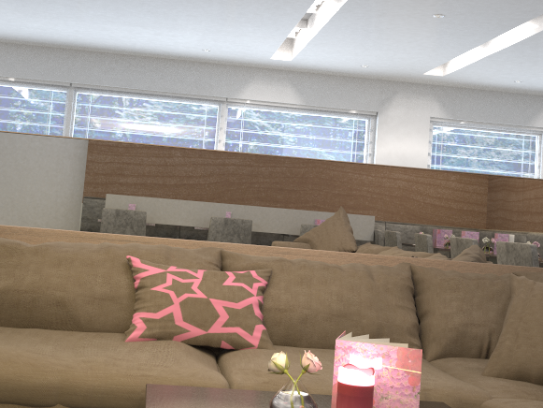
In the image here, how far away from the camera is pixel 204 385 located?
2047 millimetres

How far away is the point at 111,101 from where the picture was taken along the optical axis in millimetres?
9375

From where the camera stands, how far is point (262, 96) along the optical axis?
9458mm

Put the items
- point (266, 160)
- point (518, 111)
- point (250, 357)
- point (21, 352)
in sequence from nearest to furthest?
point (21, 352)
point (250, 357)
point (266, 160)
point (518, 111)

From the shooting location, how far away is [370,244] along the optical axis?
9.80ft

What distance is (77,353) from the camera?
222cm

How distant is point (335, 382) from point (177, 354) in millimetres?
800

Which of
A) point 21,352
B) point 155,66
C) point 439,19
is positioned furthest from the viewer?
point 155,66

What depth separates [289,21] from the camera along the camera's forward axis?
23.4 ft

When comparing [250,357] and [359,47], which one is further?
[359,47]

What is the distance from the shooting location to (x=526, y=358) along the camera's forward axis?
2.31m

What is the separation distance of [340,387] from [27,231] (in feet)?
5.50

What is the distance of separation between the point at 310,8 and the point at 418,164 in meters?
3.03

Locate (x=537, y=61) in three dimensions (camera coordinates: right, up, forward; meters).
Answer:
(2.58, 1.38, 8.01)

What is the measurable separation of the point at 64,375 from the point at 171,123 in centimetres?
760

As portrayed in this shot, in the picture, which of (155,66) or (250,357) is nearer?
(250,357)

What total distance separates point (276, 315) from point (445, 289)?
574mm

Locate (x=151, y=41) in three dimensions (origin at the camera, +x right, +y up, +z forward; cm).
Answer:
(-124, 168, 841)

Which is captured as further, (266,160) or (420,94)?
(420,94)

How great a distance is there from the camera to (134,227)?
2.87m

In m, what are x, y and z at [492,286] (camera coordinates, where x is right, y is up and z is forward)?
(0.72, -0.27, 2.75)

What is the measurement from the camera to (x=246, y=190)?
115 inches

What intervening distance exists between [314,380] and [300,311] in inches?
17.5
